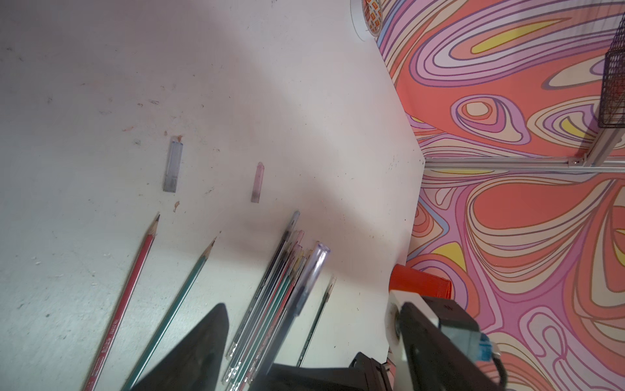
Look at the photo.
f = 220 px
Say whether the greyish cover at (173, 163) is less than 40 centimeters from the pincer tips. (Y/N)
Y.
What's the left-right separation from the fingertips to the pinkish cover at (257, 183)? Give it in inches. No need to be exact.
3 inches to the left, more or less.
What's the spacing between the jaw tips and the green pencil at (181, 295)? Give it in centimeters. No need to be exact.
About 20 centimeters from the green pencil at (181, 295).
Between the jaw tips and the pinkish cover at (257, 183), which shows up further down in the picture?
In the picture, the jaw tips appear further down.
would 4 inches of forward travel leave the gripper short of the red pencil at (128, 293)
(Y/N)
N.
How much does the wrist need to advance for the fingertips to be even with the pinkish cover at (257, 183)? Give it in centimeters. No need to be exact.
The pinkish cover at (257, 183): 20 centimeters.
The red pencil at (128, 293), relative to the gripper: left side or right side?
Hmm, left.
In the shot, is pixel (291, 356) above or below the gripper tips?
Pixel (291, 356) appears below the gripper tips in the shot.
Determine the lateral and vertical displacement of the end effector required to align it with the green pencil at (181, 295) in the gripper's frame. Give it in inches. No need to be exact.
Move 5 inches to the left and 4 inches down.
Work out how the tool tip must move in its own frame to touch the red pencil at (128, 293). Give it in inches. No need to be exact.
The fingertips will meet the red pencil at (128, 293) after a gripper-frame move of 7 inches to the left, 3 inches down and 3 inches forward.
